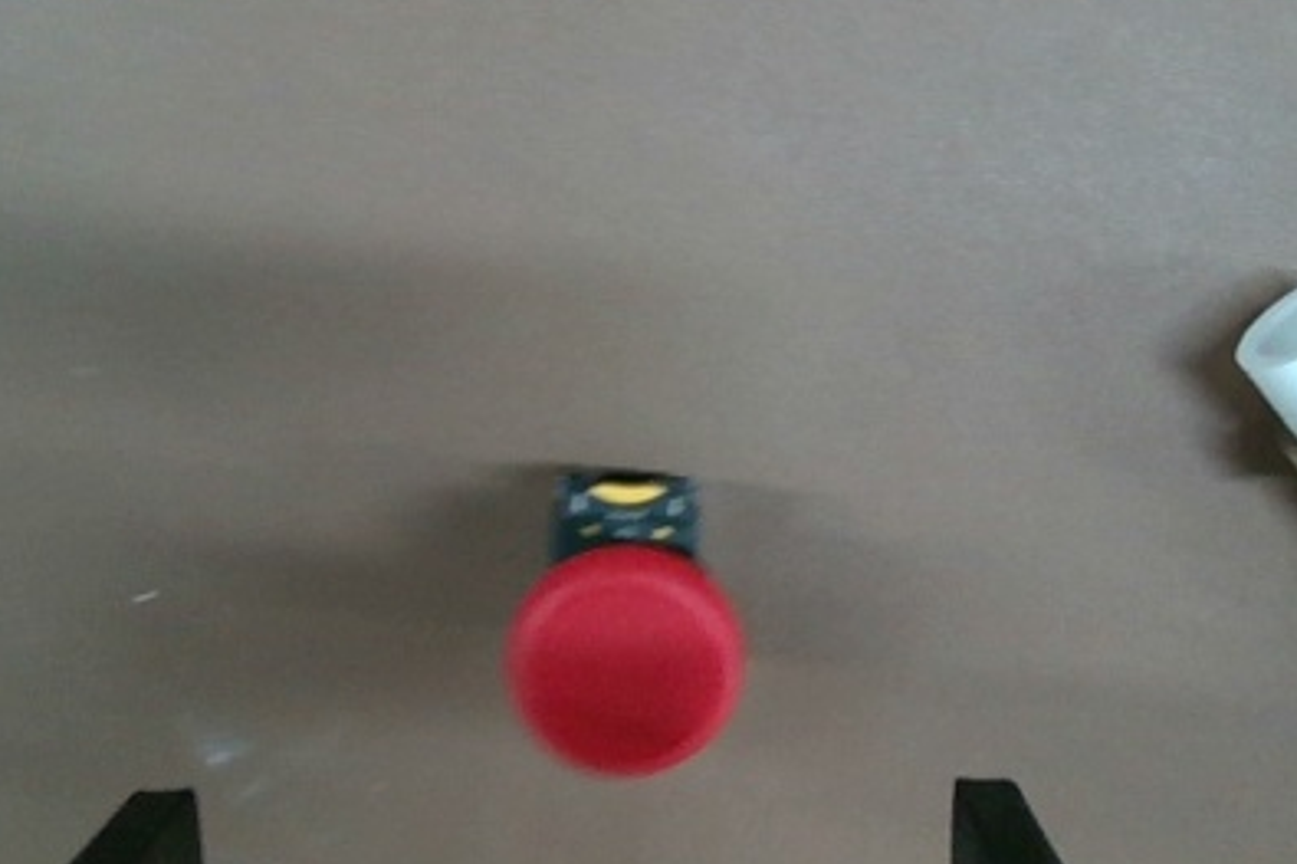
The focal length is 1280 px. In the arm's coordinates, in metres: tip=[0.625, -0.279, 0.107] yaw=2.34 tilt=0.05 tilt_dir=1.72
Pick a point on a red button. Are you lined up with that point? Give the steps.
Red button: at (628, 655)
Going straight down, the gripper lands at: (589, 688)
Error right in the picture: about 0.006 m
Error up in the picture: about 0.005 m
Picture right, in the arm's axes = (cos(yaw), sin(yaw)) = (cos(2.34), sin(2.34)) = (-0.696, 0.718)
Picture up, in the arm's axes = (-sin(yaw), cos(yaw)) = (-0.718, -0.696)
Move = error right * picture right + error up * picture up = 0.006 * (-0.696, 0.718) + 0.005 * (-0.718, -0.696) = (-0.008, 0.001) m
Target = tip + move = (0.625, -0.279) + (-0.008, 0.001) = (0.617, -0.278) m
Distance to move = sqrt((-0.008)^2 + 0.001^2) = 0.008 m
Lined up (within 0.02 m)? 0.008 < 0.02, so yes
